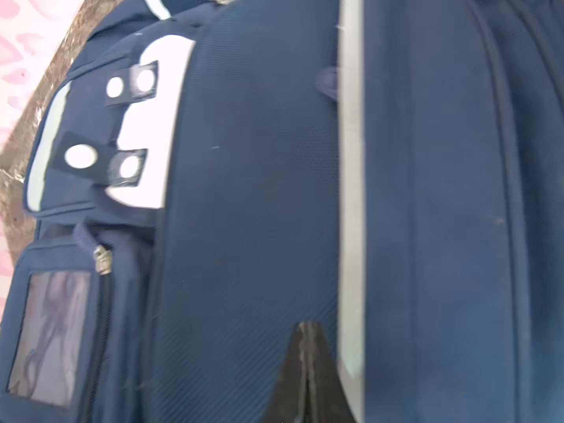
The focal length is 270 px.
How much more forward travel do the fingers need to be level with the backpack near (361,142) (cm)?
4.3 centimeters.
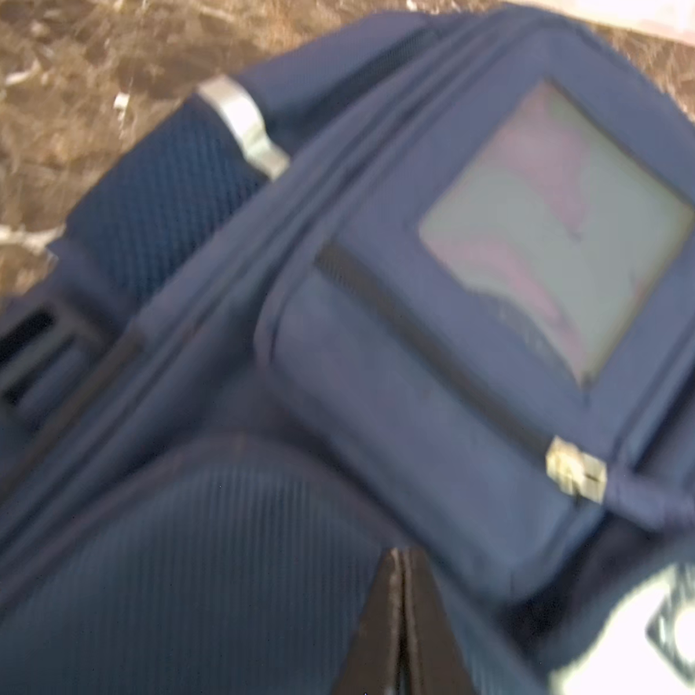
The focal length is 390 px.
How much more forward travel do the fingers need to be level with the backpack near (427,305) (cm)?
5.2 centimeters.
